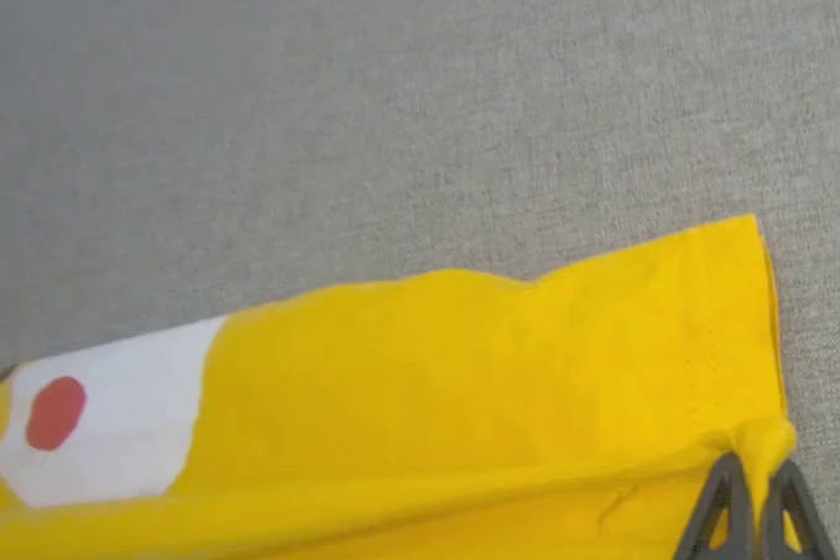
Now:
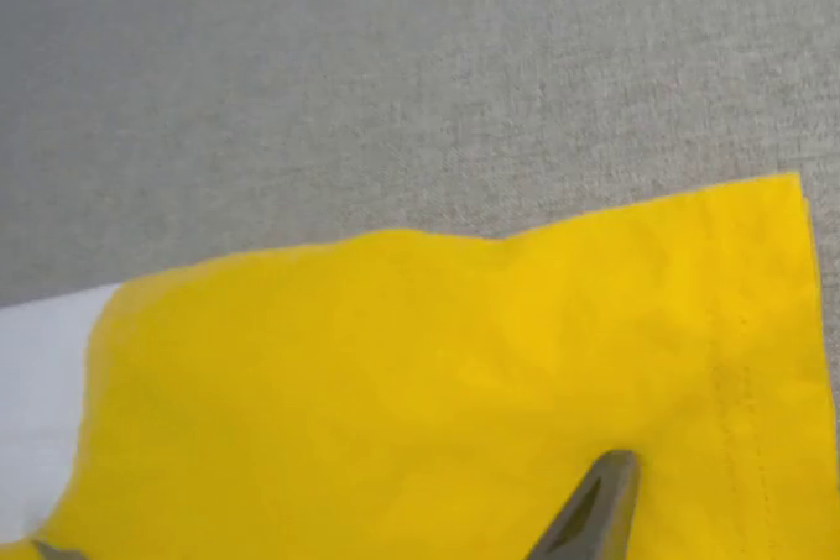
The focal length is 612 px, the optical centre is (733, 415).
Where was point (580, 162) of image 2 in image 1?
[589, 216]
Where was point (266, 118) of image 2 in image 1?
[331, 183]
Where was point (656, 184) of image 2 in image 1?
[649, 232]
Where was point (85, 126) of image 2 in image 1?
[173, 190]
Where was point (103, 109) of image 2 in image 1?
[187, 175]
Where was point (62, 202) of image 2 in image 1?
[156, 253]
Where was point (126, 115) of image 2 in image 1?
[209, 181]
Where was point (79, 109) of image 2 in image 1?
[166, 175]
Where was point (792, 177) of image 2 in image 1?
[756, 224]
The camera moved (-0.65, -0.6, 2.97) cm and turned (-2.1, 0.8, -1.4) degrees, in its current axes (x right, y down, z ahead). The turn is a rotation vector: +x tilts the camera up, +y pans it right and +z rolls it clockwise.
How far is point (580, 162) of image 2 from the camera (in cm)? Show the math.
In image 1: (589, 216)
Lens distortion: small
With the camera's turn undone = (589, 216) rotated by (2.1, -0.8, 1.4) degrees = (583, 187)
Shift in y = 187 − 162 = 25 px
Pixels from centre = 187 − 415 = -228 px
Depth = (focal length × move down − pixels from centre × move ahead) / shift = (612 × (-0.6) − (-228) × 2.97) / 25 = (-367.2 − (-677.16)) / 25 = 309.96 / 25 = 12.4 cm
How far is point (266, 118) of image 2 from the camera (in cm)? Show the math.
In image 1: (331, 183)
Lens distortion: too large to triangulate
Estimated depth ≈ 14.3 cm
